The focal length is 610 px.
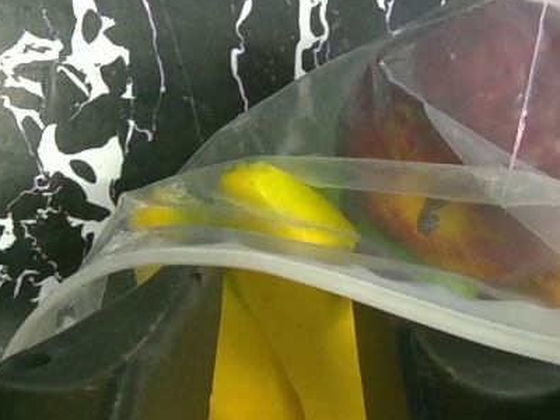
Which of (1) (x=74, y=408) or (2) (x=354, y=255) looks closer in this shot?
(1) (x=74, y=408)

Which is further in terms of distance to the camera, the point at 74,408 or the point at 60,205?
the point at 60,205

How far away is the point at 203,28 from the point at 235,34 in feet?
0.051

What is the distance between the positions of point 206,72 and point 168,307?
12.9 cm

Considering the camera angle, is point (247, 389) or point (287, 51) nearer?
point (247, 389)

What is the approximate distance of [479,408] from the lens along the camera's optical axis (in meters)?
0.051

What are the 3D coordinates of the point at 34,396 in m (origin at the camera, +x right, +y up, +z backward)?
(-0.019, -0.014, -0.047)

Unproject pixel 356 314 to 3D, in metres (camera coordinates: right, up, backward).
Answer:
(0.017, -0.022, -0.132)

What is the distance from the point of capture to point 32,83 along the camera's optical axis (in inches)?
6.58

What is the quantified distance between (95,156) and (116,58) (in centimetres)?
3.1

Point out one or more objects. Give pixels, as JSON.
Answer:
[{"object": "dark red apple", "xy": [511, 119]}, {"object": "yellow banana", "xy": [293, 401]}]

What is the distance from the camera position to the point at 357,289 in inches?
4.27

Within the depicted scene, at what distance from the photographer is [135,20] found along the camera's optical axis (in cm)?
18.9

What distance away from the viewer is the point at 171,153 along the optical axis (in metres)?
0.204

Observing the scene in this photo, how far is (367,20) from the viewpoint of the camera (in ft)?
0.918

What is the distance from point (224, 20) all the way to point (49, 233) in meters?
0.097

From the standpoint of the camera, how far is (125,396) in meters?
0.070

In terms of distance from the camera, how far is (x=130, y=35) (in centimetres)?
18.9
